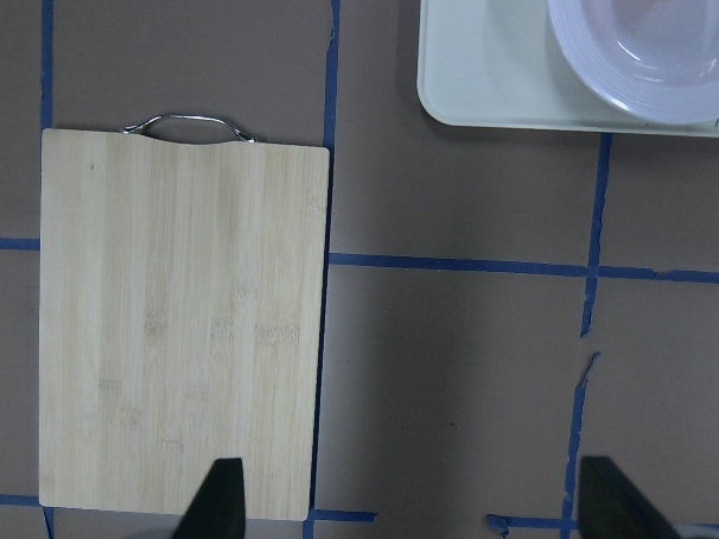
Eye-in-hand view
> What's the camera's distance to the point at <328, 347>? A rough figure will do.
19in.
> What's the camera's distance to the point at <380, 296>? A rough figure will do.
19in.
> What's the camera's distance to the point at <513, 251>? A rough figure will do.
19in.
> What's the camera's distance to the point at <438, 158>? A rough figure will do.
19in.
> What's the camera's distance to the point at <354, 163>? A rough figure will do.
19in.
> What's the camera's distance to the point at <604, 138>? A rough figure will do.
19in.
